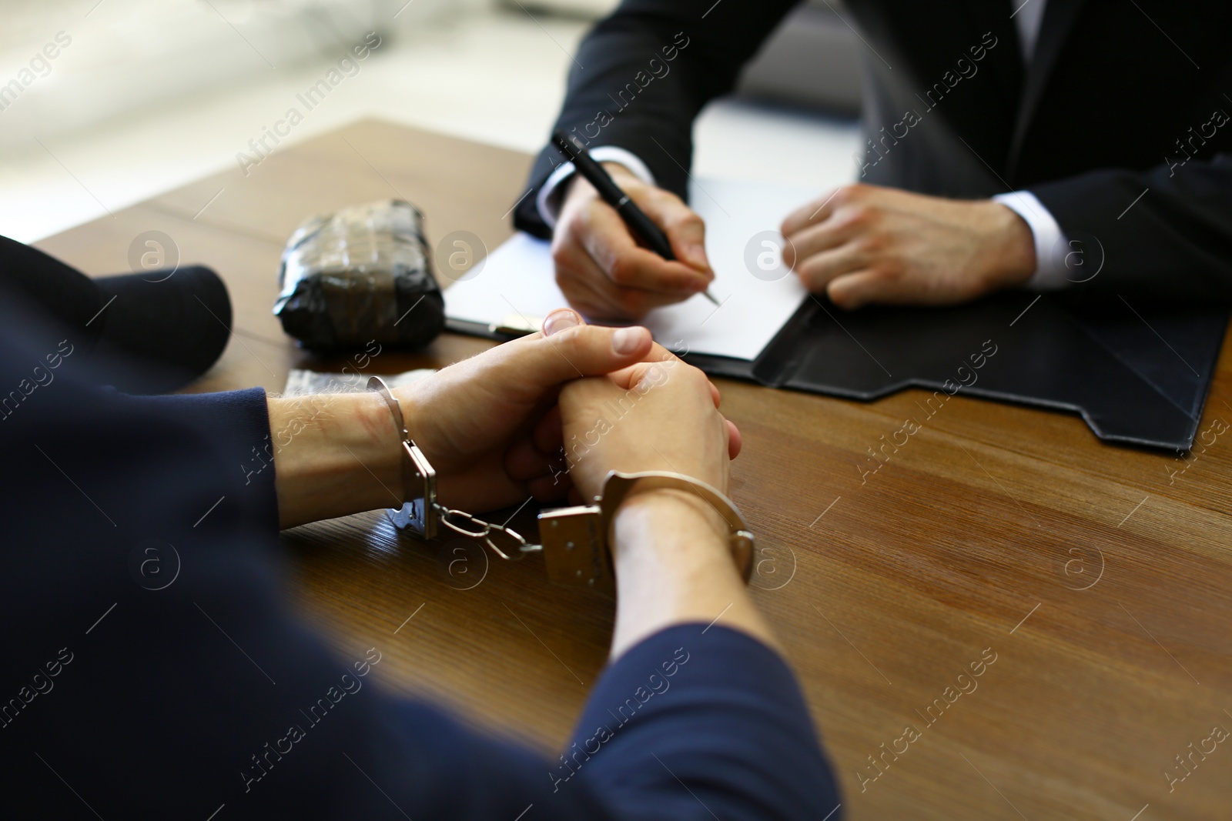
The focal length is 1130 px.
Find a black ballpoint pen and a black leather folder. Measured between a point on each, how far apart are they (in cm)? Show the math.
Black ballpoint pen: pixel (616, 198), depth ≈ 68.0 cm
Black leather folder: pixel (1028, 359), depth ≈ 63.8 cm
Offset in the image plane ≈ 25.2 cm
Depth offset = 68.0 - 63.8 = 4.2 cm
Distance = √(offset in the image plane² + depth offset²) = √(25.2² + 4.2²) = 25.5 cm
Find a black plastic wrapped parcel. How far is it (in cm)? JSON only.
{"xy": [360, 279], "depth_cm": 63.0}
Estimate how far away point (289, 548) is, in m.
0.512
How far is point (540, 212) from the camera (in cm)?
75.5
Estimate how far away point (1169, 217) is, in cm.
70.4
